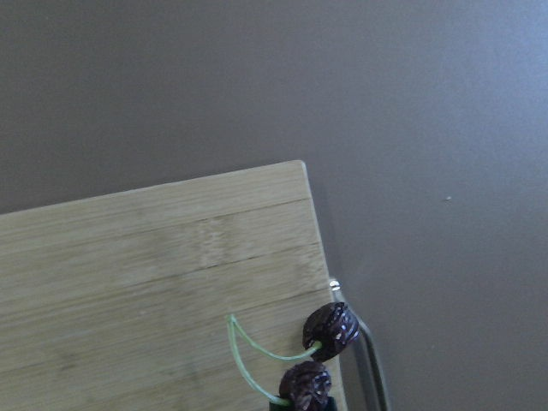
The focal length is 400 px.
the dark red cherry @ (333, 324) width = 2.6 cm.
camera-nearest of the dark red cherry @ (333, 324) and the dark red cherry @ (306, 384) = The dark red cherry @ (306, 384).
